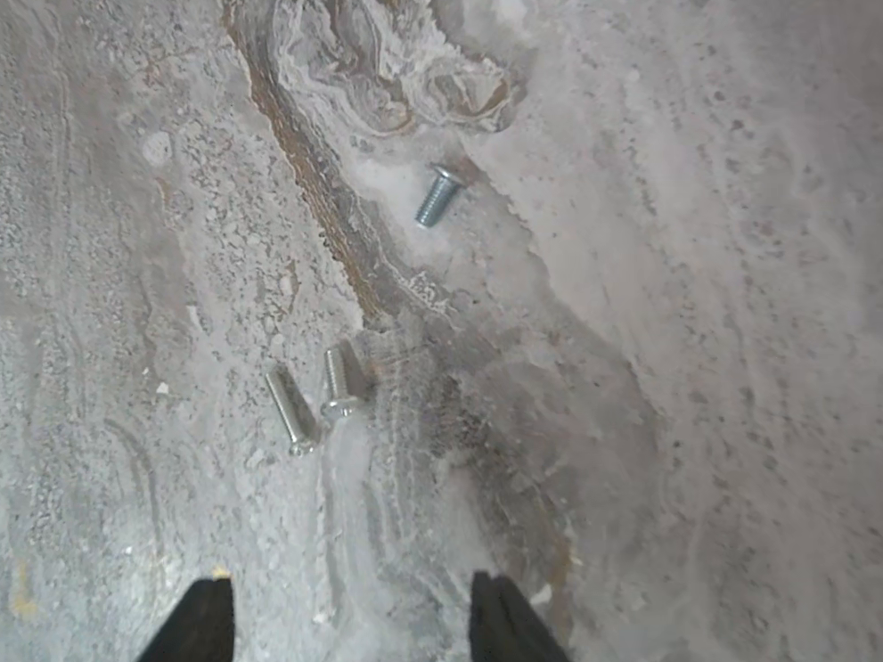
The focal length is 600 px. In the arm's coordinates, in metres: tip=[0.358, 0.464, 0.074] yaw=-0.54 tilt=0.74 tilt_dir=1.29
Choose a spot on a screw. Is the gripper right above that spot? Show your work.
Screw: pixel (293, 411)
Spot straight below the gripper: (411, 545)
Error right in the picture ≈ -0.031 m
Error up in the picture ≈ 0.030 m
Picture right, in the arm's axes = (cos(yaw), sin(yaw)) = (cos(-0.54), sin(-0.54)) = (0.858, -0.514)
Picture up, in the arm's axes = (-sin(yaw), cos(yaw)) = (0.514, 0.858)
Move = error right × picture right + error up × picture up = -0.031 × (0.858, -0.514) + 0.030 × (0.514, 0.858) = (-0.011, 0.042) m
Goal = tip + move = (0.358, 0.464) + (-0.011, 0.042) = (0.347, 0.506) m
Distance to move = √((-0.011)² + 0.042²) = 0.043 m
Lined up (within 0.02 m)? 0.043 ≥ 0.02, so no
